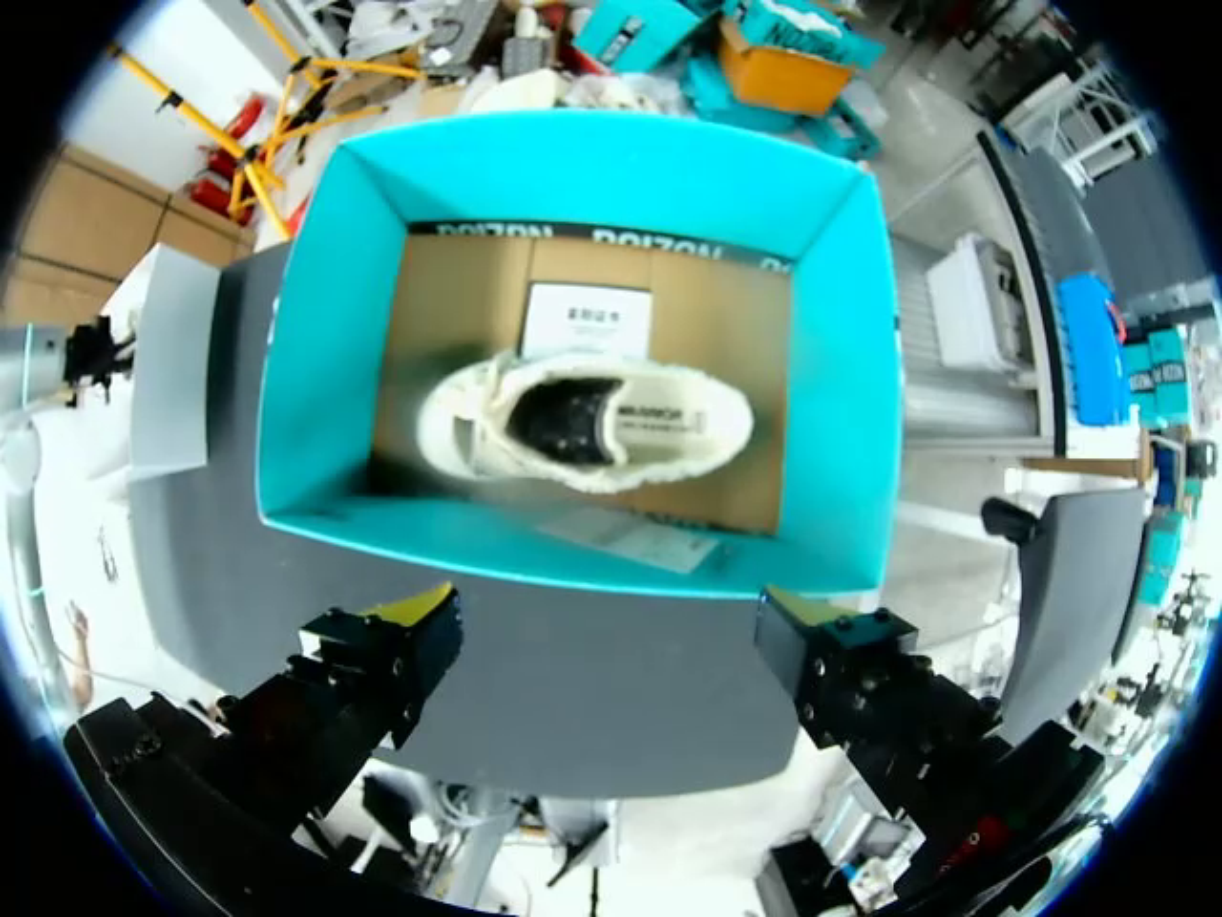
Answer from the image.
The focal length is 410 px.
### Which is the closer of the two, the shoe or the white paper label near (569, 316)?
the shoe

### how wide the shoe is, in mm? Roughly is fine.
89 millimetres

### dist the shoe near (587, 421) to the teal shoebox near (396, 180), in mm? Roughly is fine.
265 millimetres

